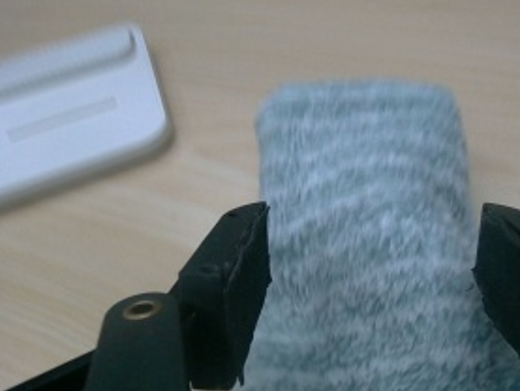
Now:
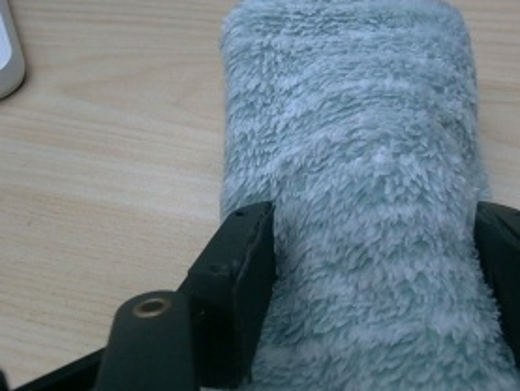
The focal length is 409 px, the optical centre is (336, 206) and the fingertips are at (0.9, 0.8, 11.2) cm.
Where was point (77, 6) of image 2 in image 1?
[213, 77]
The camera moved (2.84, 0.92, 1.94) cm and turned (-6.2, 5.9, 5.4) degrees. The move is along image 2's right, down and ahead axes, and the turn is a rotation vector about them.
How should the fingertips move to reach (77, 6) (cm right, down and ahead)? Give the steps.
Same point in image 1: (213, 77)
Lens distortion: small
With the camera's turn undone = (213, 77) rotated by (6.2, -5.9, -5.4) degrees = (144, 36)
Shift in x = 144 − 77 = 67 px
Pixels from centre = 144 − 336 = -192 px
Depth = (focal length × move right − pixels from centre × move ahead) ÷ shift = (409 × 2.84 − (-192) × 1.94) ÷ 67 = (1161.56 − (-372.48)) ÷ 67 = 1534.04 ÷ 67 = 22.9 cm
Right of the camera ≈ -14.7 cm
Down from the camera ≈ -11.2 cm
Offset = (right, down, depth) − fingertips = (-14.7, -11.2, 22.9) − (0.9, 0.8, 11.2) = (-15.6, -12.0, 11.7) cm
Between the fingers? no
